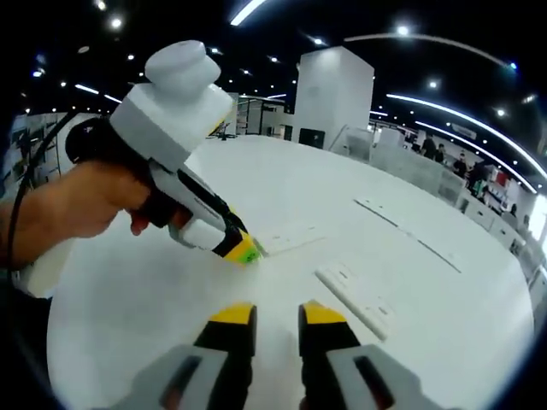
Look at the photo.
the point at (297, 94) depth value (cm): 265
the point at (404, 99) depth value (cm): 298
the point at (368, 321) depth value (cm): 13
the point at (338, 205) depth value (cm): 34
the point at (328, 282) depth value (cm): 17
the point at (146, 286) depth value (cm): 14
